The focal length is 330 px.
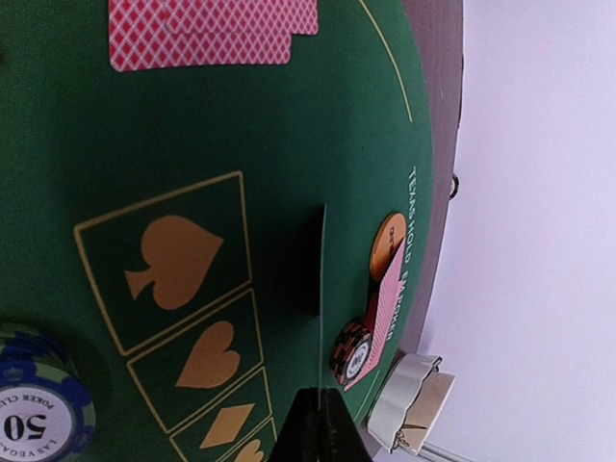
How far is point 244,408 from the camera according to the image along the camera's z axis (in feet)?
0.45

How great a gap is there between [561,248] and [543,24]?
0.26 meters

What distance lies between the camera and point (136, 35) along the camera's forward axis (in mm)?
61

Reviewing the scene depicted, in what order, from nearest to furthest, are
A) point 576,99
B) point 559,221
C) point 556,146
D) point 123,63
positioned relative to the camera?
point 123,63
point 576,99
point 556,146
point 559,221

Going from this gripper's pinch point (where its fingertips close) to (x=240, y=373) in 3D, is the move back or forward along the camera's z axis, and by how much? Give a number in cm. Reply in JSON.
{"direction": "forward", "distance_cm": 3.6}

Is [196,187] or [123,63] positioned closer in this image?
[123,63]

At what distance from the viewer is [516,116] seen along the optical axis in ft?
1.01

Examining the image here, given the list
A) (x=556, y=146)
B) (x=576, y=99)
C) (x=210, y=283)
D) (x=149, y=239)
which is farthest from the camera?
(x=556, y=146)

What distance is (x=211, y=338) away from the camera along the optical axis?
0.359 feet

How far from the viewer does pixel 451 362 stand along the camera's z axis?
475 millimetres

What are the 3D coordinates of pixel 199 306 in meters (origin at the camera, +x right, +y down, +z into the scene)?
(-0.037, 0.026, 0.102)

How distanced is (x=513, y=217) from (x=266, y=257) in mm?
349

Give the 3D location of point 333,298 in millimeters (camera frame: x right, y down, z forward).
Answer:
(11, 39, 178)

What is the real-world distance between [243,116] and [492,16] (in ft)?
1.16

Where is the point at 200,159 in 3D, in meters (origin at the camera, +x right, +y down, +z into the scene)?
(-0.032, -0.020, 0.088)

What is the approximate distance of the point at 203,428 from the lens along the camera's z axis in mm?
116

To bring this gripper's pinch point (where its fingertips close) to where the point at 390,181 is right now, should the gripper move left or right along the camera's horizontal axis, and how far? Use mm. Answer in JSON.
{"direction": "right", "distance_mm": 47}

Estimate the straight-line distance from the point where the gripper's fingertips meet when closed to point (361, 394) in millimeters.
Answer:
218

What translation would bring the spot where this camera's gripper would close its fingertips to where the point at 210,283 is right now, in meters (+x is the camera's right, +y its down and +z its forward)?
(-0.036, -0.036, 0.012)

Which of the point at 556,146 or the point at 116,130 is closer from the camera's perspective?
the point at 116,130

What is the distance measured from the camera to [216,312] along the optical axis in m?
0.11

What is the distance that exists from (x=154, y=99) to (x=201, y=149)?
0.069 ft

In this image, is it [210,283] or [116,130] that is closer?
[116,130]

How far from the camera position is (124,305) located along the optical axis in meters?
0.08

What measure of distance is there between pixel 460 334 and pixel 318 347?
36.7cm

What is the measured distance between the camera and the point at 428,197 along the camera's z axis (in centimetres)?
27.7

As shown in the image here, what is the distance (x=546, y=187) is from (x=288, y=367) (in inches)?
13.59
